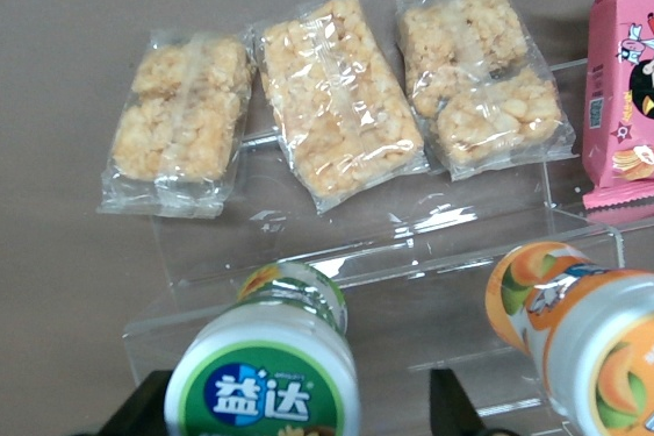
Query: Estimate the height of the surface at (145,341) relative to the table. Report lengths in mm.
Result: 0 mm
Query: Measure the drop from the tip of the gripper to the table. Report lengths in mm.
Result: 137 mm
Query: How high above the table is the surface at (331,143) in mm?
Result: 44 mm
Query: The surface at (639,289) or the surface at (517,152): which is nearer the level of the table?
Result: the surface at (517,152)
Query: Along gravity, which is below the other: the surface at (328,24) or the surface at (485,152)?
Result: the surface at (328,24)
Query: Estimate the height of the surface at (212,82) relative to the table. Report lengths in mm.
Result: 35 mm
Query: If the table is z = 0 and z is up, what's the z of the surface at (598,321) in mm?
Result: 165 mm
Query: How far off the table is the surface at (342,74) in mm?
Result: 35 mm
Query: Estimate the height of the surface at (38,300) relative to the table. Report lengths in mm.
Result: 0 mm
